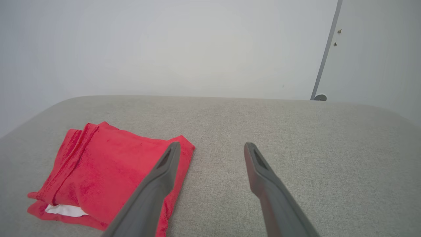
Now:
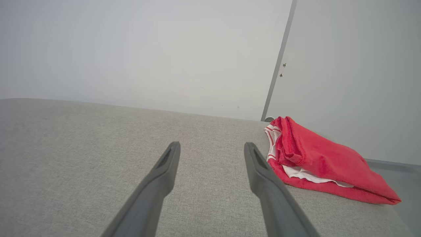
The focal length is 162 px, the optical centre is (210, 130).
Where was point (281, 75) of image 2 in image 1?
[335, 44]
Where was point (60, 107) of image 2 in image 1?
[117, 102]
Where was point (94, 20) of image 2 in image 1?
[135, 15]
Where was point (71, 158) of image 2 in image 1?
hidden
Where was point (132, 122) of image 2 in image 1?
[180, 111]
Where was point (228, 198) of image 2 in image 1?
[286, 186]
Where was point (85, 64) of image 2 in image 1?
[130, 59]
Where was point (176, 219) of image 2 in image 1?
[236, 204]
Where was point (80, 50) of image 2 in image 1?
[125, 46]
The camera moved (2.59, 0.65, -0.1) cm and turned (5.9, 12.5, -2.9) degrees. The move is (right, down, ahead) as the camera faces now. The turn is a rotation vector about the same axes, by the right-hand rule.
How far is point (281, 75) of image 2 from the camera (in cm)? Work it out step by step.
Match in image 1: (335, 44)
Lens distortion: small
Corrected for the turn = (335, 44) rotated by (-5.9, -12.5, 2.9) degrees = (285, 78)
Disparity in x = 285 − 281 = 4 px, too small to triangulate
Depth by eye ≈ 63.2 cm
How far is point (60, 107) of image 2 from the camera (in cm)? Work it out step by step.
Match in image 1: (117, 102)
Lens distortion: too large to triangulate
Depth by eye ≈ 43.6 cm
